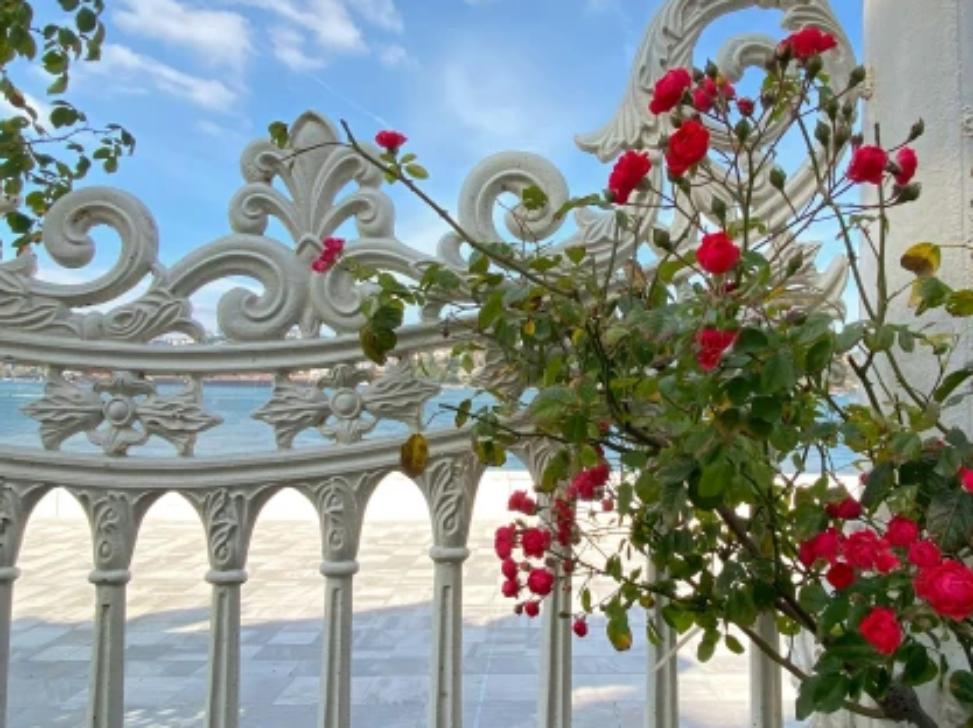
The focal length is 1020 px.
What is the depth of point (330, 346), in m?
1.375
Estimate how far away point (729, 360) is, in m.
0.944
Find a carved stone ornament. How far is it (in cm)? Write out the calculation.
Pixel: (120, 414)
Edges: (24, 409), (220, 418)
Size in pixels = sqrt((220 - 24)^2 + (418 - 409)^2) = 196 px
Physical size: about 26.3 cm
Distance from the camera = focal length * physical size / size in pixels = 1020 * 26.3 / 196 = 136.9 cm
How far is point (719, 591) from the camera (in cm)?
109.1
